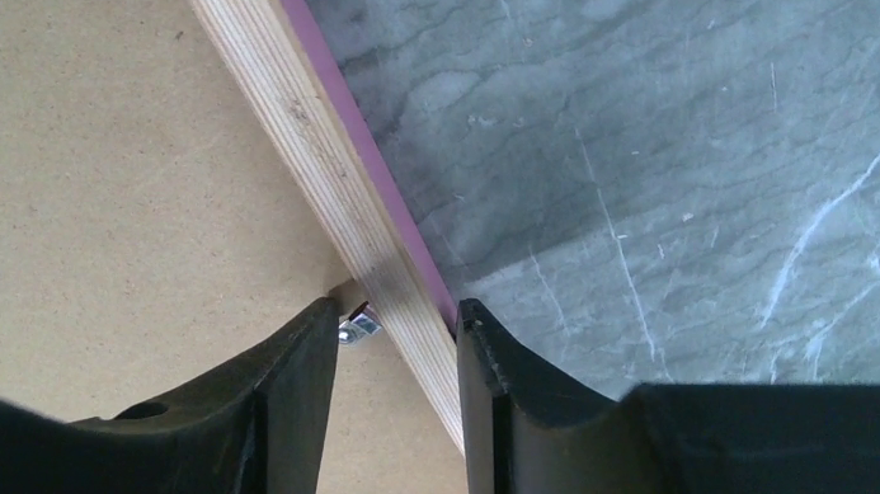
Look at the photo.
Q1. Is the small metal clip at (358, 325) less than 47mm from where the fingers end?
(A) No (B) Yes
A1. B

